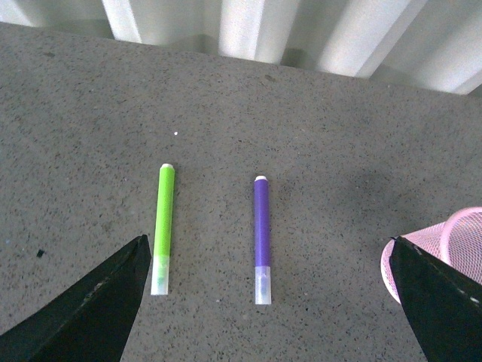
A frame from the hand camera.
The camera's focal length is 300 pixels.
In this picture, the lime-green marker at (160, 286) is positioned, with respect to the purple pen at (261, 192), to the left.
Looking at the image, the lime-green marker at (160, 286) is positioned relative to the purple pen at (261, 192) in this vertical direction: down.
